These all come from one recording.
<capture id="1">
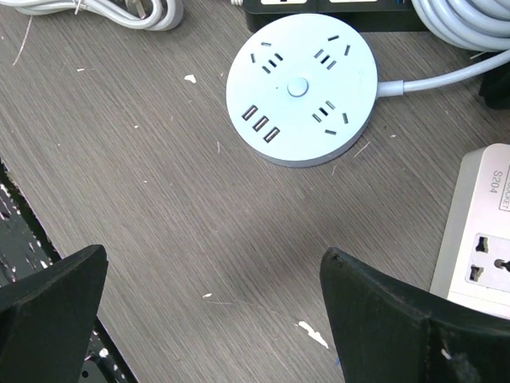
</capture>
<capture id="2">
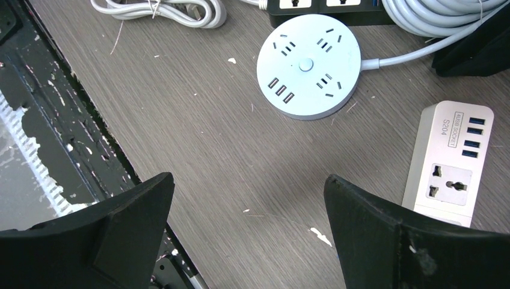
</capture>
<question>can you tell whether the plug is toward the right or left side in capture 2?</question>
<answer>Right.</answer>
